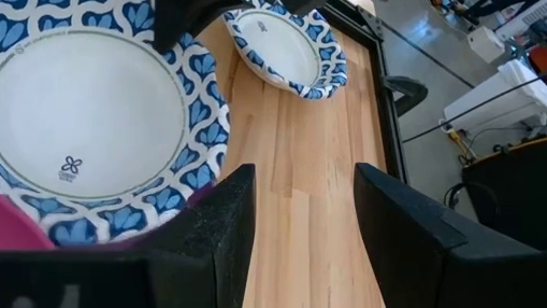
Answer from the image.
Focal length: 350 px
- Is the plate at (81, 120) at a distance of less than 17 cm from the tips of the gripper fingers?
- no
